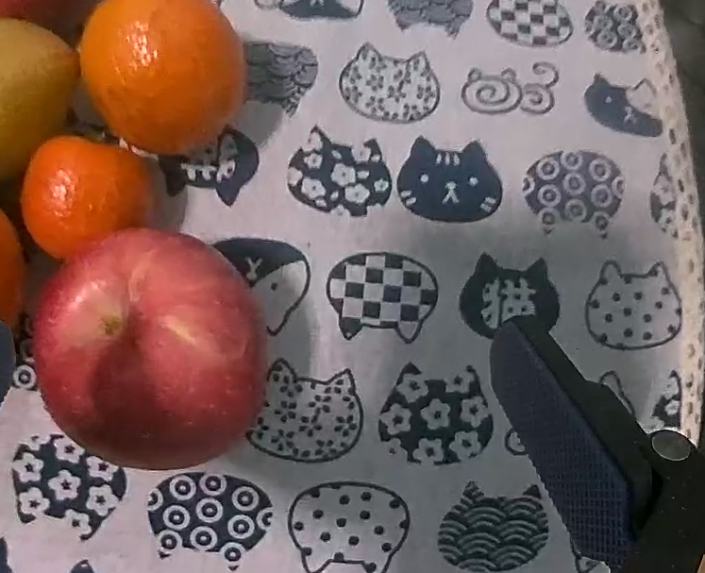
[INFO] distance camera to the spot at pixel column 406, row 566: 19.5 cm
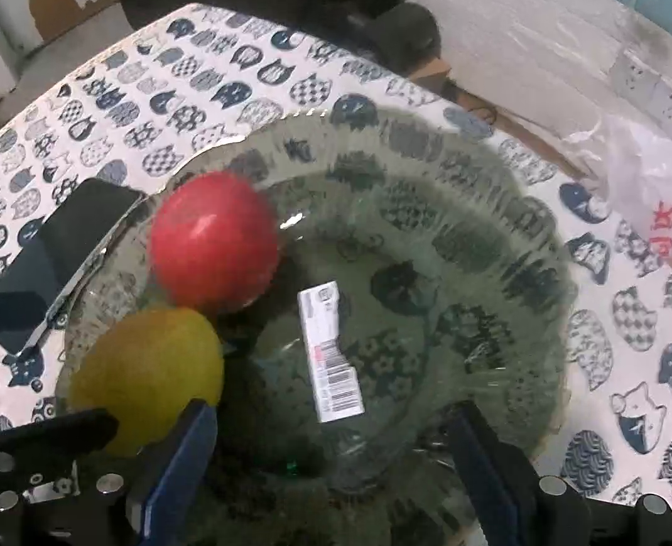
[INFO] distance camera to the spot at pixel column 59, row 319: 21.7 cm
